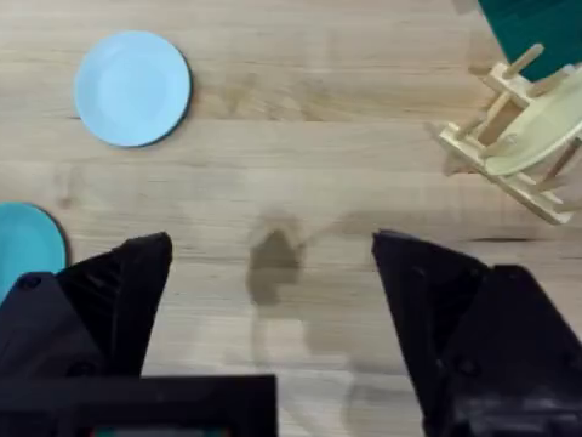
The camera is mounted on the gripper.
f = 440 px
**Question:** Estimate depth: the point at <361, 24>. Round it.
**Answer:** 16 in

**Question:** Between the point at <224, 149> and the point at <55, 159>, how far is it? Round it.
**Answer:** 7 in

**Question:** Camera distance of the point at <224, 149>? Round it.
**Answer:** 16 in

**Question:** Let me know the depth of the point at <391, 356>. Round it.
**Answer:** 16 in

